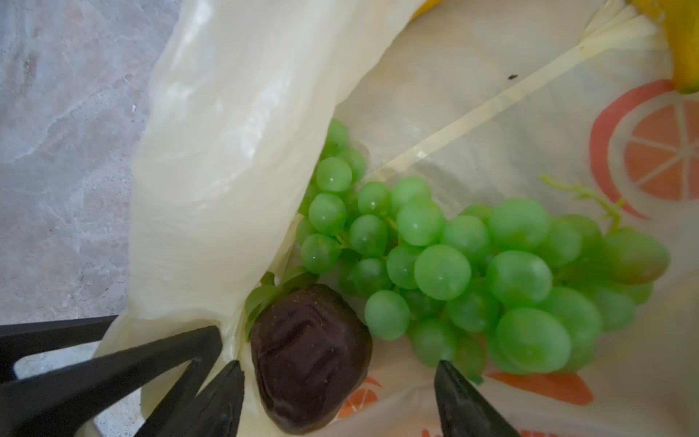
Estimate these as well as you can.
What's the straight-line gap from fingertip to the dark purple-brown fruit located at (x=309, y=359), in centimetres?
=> 1.3 cm
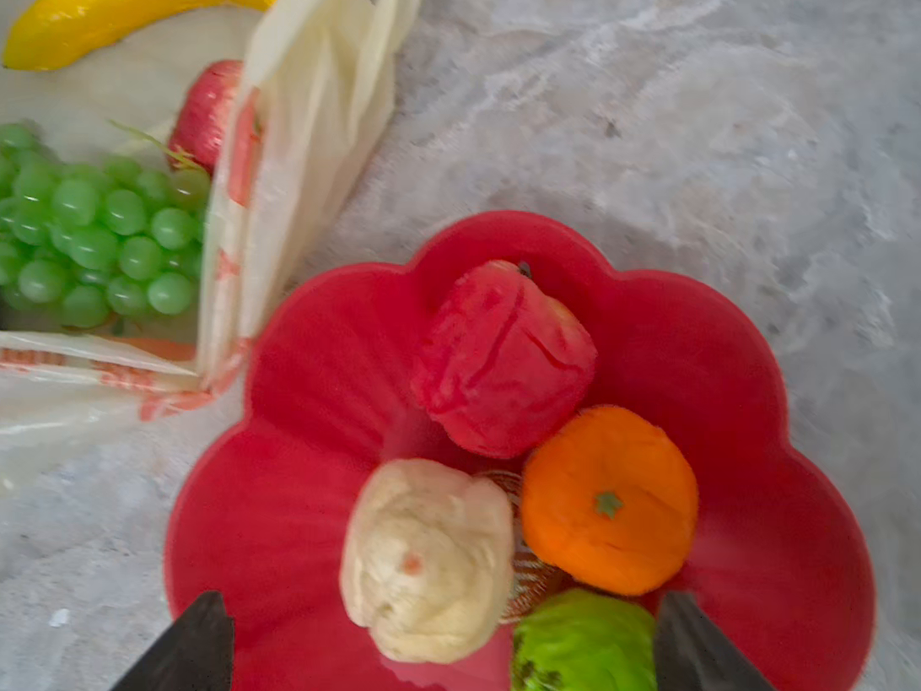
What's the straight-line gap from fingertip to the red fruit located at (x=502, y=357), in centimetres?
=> 12.0 cm
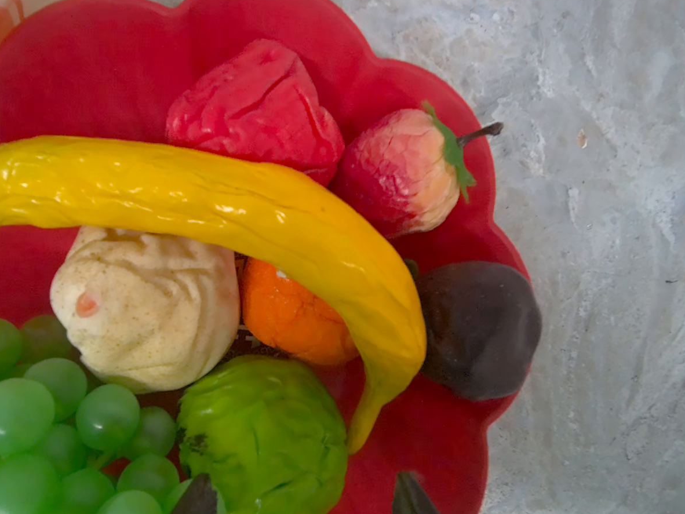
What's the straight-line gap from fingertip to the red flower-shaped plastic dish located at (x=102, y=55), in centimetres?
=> 16.7 cm
